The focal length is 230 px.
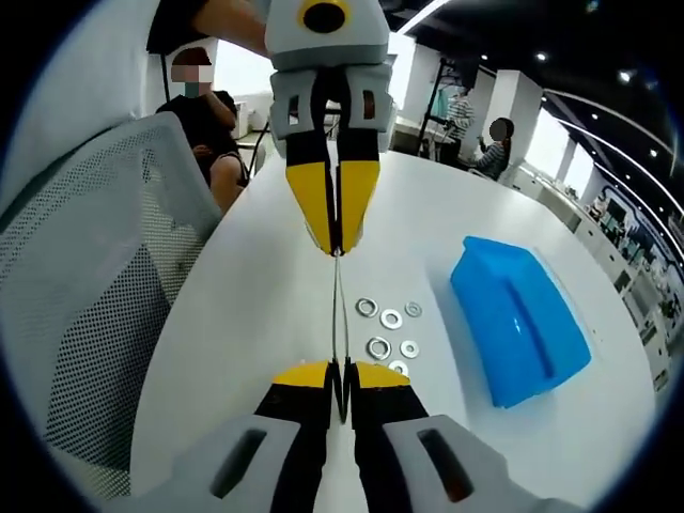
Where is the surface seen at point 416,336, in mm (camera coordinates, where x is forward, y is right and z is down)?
(173, 60, 62)

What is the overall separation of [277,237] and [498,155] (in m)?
2.120

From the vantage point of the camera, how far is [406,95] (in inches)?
127.89

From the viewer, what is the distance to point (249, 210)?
0.275 m

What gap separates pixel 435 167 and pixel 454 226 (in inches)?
15.03

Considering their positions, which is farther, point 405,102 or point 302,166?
point 405,102

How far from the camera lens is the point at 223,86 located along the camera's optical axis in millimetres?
2819

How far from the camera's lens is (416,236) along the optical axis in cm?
28.6

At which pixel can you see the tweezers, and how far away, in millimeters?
[339, 305], 186 millimeters

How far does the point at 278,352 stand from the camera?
146mm

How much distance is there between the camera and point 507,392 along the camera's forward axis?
0.115 metres

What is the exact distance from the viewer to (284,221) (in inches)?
10.46

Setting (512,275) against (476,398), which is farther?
(512,275)

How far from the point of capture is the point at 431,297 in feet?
0.682

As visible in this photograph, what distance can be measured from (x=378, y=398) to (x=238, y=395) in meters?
0.098

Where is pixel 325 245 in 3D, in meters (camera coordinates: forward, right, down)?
(0.109, -0.009, -0.008)

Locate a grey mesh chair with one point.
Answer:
(97, 322)

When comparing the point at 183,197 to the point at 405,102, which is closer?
the point at 183,197

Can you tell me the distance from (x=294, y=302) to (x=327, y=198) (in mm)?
103
